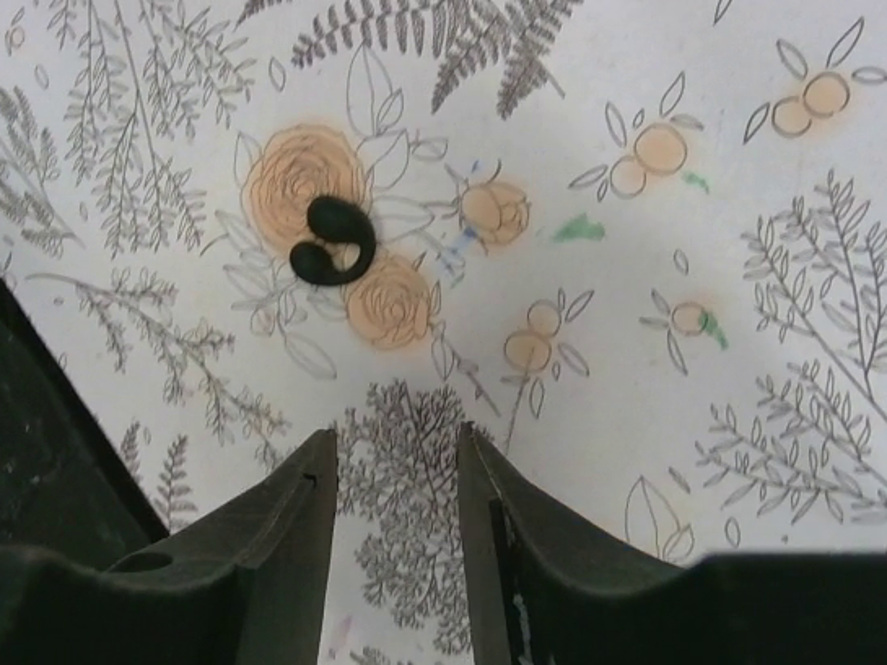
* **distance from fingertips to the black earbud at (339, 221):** 0.067 metres
